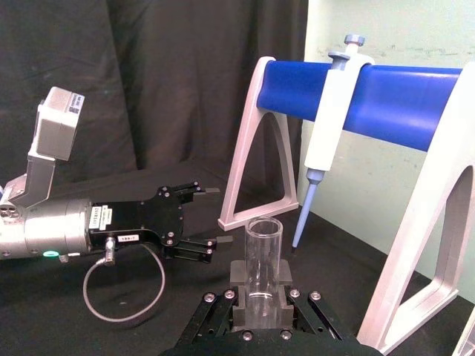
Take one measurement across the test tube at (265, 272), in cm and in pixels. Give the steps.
True size ~ 1.6 cm
Endpoints: (246, 272), (278, 273)
Size in pixels = sqrt((278 - 246)**2 + (273 - 272)**2) = 32 px
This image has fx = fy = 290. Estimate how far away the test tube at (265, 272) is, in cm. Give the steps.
Depth = focal length * true size / size in pixels = 290 * 1.6 / 32 = 14.5 cm
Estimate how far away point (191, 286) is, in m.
0.386
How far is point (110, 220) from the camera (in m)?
0.309
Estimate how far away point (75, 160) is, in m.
0.660
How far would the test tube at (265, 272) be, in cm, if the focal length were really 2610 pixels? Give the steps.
Depth = focal length * true size / size in pixels = 2610 * 1.6 / 32 = 130.5 cm
